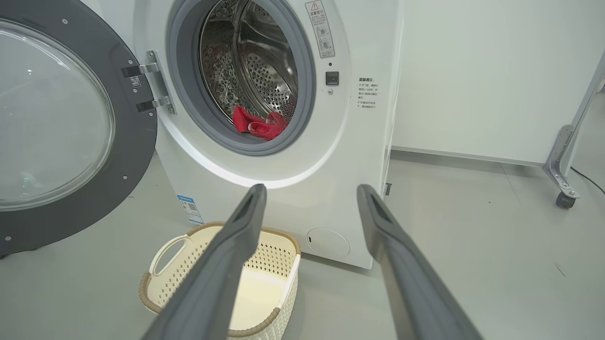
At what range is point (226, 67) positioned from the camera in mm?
717

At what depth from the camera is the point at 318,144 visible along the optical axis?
438mm

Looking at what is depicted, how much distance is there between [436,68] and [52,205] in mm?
1074

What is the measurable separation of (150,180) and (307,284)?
91.2 cm

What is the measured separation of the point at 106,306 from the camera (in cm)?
53.6

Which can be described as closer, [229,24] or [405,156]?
[229,24]

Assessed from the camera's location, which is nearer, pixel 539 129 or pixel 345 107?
pixel 345 107

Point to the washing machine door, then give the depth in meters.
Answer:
(62, 127), 0.354 meters

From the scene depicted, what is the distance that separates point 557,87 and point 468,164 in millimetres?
386

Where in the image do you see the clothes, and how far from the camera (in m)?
(260, 125), 0.561 m

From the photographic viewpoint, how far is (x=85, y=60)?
37.3cm

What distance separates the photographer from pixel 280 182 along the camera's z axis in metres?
0.51

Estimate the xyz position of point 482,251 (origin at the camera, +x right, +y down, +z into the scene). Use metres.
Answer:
(0.486, 0.170, 0.604)

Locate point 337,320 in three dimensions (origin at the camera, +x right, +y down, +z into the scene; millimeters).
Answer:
(78, 278, 482)

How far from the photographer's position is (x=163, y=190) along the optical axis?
0.98m

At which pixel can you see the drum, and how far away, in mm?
[264,56], 754 mm

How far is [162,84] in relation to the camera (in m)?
0.50

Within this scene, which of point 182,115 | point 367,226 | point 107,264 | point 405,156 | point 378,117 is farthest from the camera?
point 405,156

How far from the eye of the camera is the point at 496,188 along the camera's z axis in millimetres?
835

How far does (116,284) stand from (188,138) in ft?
1.41
